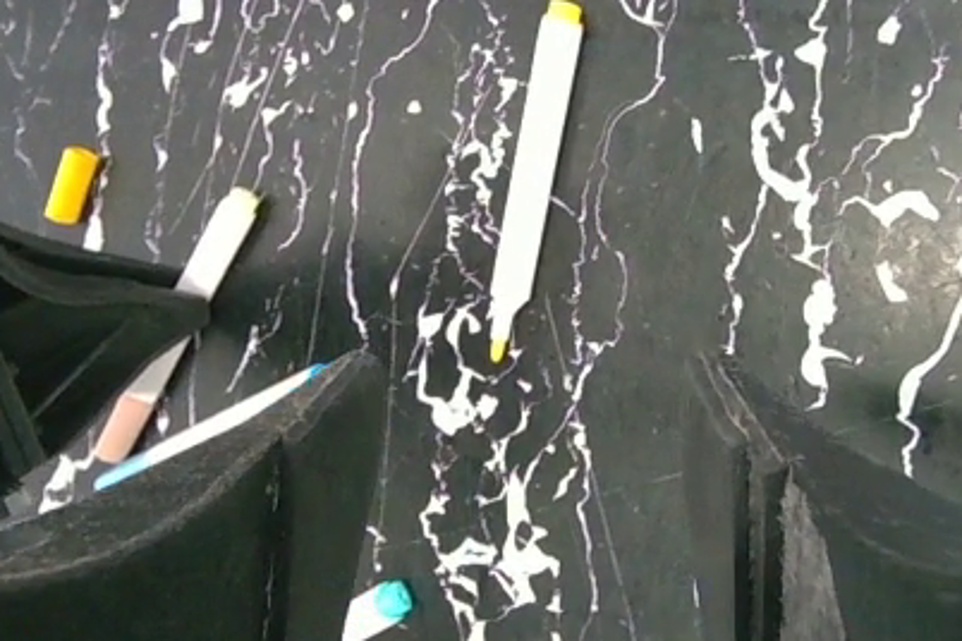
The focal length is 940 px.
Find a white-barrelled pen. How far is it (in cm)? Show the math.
Pixel: (556, 63)
Endpoints: (497, 362), (566, 3)
Span in the image = √((566 - 497)² + (362 - 3)²) = 366 px
True span ≈ 11.2 cm
Depth = focal length × true span / span in the image = 940 × 11.2 / 366 = 28.8 cm
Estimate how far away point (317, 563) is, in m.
0.112
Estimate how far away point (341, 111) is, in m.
0.333
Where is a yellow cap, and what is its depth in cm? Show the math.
Pixel: (82, 163)
Endpoints: (61, 222), (84, 149)
Span in the image = √((84 - 61)² + (222 - 149)²) = 77 px
True span ≈ 3.2 cm
Depth = focal length × true span / span in the image = 940 × 3.2 / 77 = 39.1 cm
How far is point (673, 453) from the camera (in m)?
0.271
